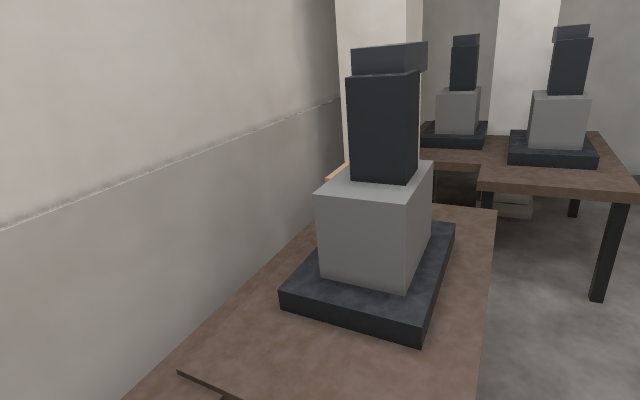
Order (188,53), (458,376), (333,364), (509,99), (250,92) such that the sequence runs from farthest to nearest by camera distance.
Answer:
(509,99), (250,92), (188,53), (333,364), (458,376)

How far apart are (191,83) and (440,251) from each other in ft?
3.540

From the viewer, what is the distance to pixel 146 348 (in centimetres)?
124.4

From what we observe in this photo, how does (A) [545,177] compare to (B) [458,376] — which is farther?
(A) [545,177]

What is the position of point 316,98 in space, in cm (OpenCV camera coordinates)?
(-2.1, -62.2, 218.0)

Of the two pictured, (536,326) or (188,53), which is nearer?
(188,53)

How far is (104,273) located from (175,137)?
20.03 inches

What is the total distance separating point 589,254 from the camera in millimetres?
2389

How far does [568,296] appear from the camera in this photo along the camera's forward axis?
203.9 cm

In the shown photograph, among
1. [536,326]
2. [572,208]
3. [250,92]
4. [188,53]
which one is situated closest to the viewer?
[188,53]

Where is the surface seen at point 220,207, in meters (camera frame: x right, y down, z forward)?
(-0.419, 0.032, 1.499)

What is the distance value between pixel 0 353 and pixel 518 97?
3.057 metres

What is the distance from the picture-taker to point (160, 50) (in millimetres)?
1189

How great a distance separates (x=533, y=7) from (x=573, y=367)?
220.2 centimetres

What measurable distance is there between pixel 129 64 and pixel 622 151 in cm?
429.4

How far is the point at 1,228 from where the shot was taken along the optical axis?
85.3 centimetres

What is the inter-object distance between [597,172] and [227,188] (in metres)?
1.941

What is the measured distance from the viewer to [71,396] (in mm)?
1030

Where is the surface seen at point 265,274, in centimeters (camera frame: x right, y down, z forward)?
(-20.7, 28.2, 135.0)

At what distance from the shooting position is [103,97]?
1039mm

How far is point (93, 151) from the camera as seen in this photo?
103.0 centimetres

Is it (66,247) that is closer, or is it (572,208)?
(66,247)

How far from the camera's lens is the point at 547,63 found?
8.078ft
